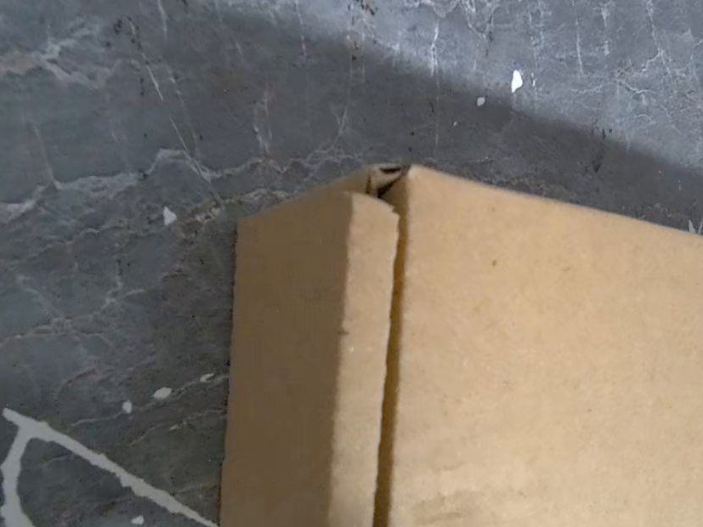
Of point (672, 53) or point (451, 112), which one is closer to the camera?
point (451, 112)

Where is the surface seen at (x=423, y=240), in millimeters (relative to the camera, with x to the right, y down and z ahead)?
(11, -3, 92)

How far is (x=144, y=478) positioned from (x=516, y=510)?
75mm

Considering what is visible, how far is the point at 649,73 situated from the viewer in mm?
217

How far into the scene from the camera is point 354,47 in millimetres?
147

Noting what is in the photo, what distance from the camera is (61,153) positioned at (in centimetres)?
11.0

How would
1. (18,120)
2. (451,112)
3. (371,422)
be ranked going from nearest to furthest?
(371,422) < (18,120) < (451,112)

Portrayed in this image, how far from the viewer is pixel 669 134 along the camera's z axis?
22.4 centimetres

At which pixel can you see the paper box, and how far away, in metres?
(633, 469), 0.120 metres

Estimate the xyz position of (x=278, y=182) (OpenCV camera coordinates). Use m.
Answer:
(-0.017, -0.017, 0.134)

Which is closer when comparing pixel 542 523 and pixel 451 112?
pixel 542 523

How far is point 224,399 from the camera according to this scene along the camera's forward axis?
125mm

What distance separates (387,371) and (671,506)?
0.289ft

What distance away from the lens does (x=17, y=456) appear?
0.10 metres

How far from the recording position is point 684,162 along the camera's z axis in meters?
0.23

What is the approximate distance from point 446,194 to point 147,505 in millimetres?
84

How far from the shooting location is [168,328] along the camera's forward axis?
0.12 metres

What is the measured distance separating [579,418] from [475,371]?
3.0cm
